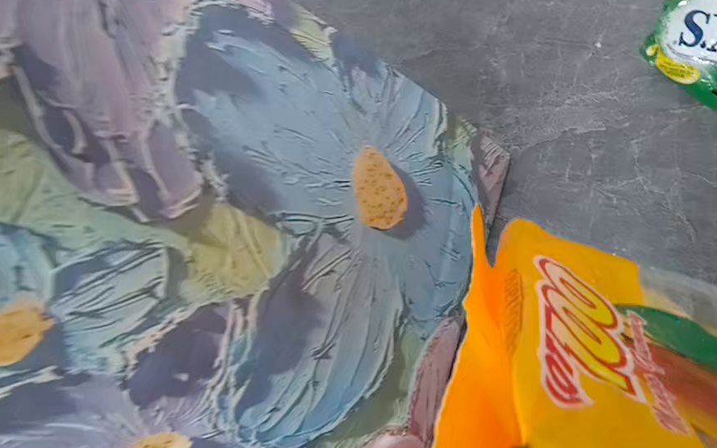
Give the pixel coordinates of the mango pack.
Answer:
(708, 416)

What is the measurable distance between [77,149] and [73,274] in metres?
0.03

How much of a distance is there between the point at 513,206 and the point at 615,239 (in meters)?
0.07

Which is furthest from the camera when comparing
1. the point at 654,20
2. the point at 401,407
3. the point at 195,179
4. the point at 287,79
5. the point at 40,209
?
the point at 654,20

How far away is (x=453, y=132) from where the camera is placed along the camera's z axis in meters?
0.32

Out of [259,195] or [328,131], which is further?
[328,131]

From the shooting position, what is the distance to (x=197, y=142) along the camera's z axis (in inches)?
8.07

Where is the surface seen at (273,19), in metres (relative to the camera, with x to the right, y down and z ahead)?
(-0.032, -0.079, 0.245)

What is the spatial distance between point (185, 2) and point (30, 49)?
2.15 inches

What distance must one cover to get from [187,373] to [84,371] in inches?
1.13

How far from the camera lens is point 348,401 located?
0.27m

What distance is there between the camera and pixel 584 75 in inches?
13.65

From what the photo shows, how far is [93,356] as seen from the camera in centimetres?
20.0

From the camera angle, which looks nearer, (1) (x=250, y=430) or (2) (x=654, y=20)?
(1) (x=250, y=430)

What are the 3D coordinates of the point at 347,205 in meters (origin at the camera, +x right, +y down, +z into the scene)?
(-0.002, -0.008, 0.251)

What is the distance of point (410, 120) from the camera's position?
0.30m

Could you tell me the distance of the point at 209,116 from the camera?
0.684 ft

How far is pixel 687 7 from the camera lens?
27.0 cm
